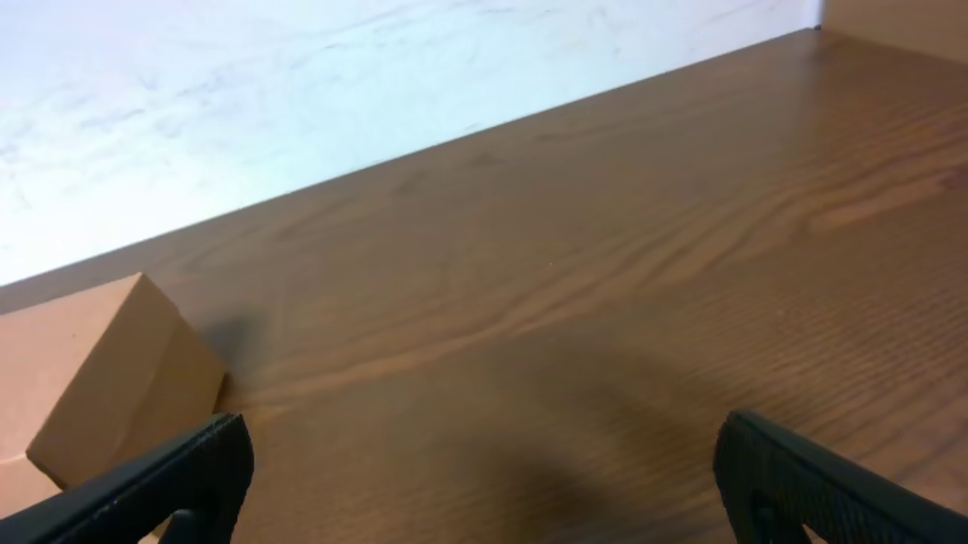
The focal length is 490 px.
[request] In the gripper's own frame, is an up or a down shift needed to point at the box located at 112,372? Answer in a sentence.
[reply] In the gripper's own frame, the vertical direction toward the box located at 112,372 is down.
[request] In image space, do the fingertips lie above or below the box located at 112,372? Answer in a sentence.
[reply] The fingertips appear below the box located at 112,372 in the camera image.
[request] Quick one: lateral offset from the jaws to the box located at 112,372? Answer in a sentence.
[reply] The side offset from the fingertips to the box located at 112,372 works out to 0.201 m to the left.
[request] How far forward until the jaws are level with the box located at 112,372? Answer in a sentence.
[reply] For the fingertips to be even with the box located at 112,372, the arm must advance 0.144 m.
